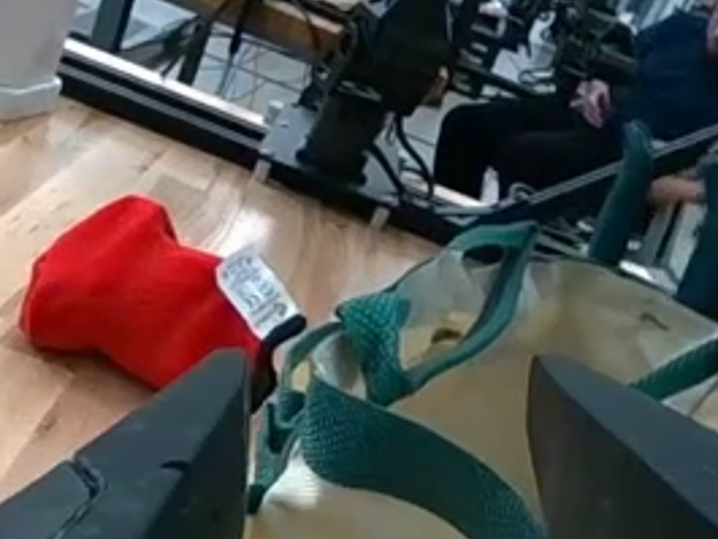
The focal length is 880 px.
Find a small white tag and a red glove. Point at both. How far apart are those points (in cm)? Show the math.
Small white tag: pixel (247, 283), depth: about 39.0 cm
Red glove: pixel (123, 299), depth: about 39.6 cm
Gap in the image plane: about 5.7 cm
Depth gap = 39.6 - 39.0 = 0.6 cm
Distance = sqrt(gap in the image plane^2 + depth gap^2) = sqrt(5.7^2 + 0.6^2) = 5.7 cm
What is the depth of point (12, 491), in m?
0.33
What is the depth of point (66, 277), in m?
0.40
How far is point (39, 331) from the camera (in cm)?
39.9
